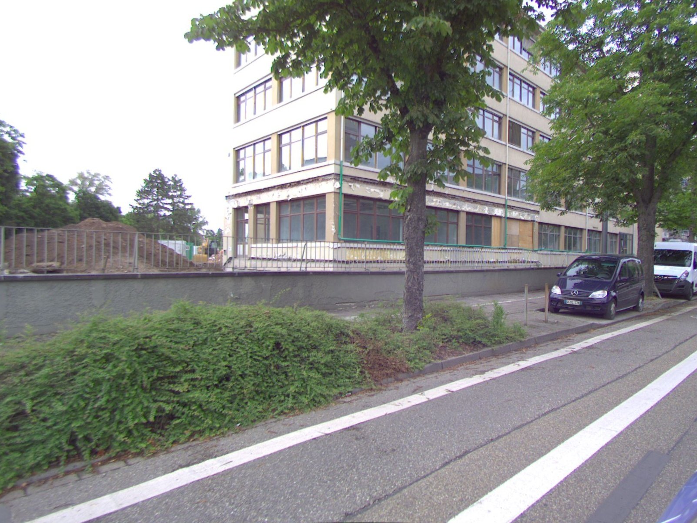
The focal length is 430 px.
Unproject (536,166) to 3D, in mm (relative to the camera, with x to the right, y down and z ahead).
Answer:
(7311, -3574, 16575)

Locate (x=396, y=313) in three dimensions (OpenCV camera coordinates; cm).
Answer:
(93, 97, 834)

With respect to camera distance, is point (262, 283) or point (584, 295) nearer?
point (262, 283)

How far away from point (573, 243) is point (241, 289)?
5279 centimetres

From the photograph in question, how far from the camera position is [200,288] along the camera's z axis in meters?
8.94

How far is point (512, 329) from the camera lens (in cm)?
829

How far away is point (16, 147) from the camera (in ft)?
90.1

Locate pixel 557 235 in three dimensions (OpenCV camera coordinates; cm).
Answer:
(2097, -251, 4274)

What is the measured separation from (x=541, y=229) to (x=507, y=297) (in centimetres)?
3234

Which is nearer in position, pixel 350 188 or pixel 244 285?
pixel 244 285

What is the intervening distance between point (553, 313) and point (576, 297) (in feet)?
3.18

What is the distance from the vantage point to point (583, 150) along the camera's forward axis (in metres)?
13.2

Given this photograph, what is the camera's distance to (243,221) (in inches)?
1219

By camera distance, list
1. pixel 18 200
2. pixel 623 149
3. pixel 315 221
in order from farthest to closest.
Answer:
pixel 18 200 → pixel 315 221 → pixel 623 149

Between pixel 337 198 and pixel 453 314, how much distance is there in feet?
53.0

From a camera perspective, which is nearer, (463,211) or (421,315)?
(421,315)

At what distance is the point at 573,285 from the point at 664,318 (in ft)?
8.21

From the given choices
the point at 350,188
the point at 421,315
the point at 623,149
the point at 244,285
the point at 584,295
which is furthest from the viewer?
the point at 350,188

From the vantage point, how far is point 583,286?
11.9 m

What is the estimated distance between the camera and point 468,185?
3135 centimetres

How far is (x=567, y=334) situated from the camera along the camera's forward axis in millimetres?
9136

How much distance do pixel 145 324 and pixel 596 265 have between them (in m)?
13.5

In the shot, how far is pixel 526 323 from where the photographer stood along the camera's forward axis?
9.55m
